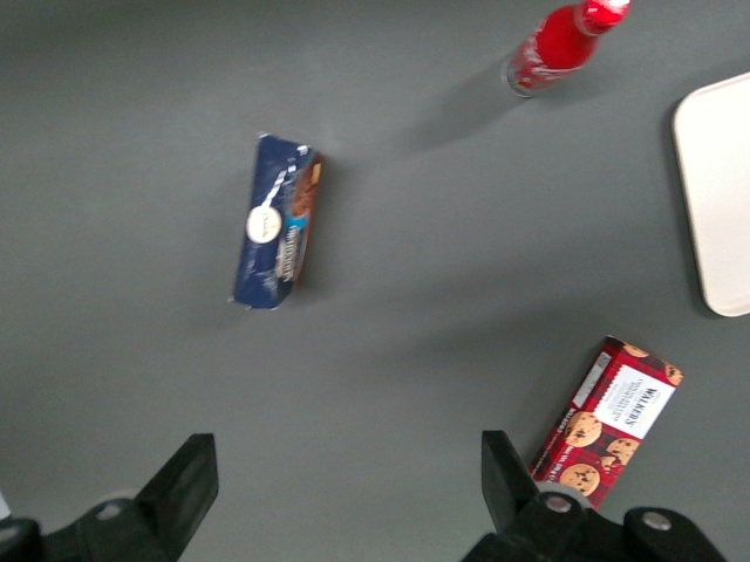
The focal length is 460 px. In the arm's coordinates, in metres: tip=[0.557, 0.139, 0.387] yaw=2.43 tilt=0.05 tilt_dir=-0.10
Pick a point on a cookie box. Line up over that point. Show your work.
Cookie box: pixel (279, 221)
Going straight down, the gripper lands at: (376, 275)
Gap right in the picture ≈ -0.084 m
Gap up in the picture ≈ 0.064 m
Picture right, in the arm's axes = (cos(yaw), sin(yaw)) = (cos(2.43), sin(2.43)) = (-0.757, 0.653)
Picture up, in the arm's axes = (-sin(yaw), cos(yaw)) = (-0.653, -0.757)
Move = gap right × picture right + gap up × picture up = -0.084 × (-0.757, 0.653) + 0.064 × (-0.653, -0.757) = (0.022, -0.103) m
Target = tip + move = (0.557, 0.139) + (0.022, -0.103) = (0.579, 0.036) m
Distance to move = √(0.022² + (-0.103)²) = 0.105 m
Already lined up (within 0.02 m)? 0.105 ≥ 0.02, so no
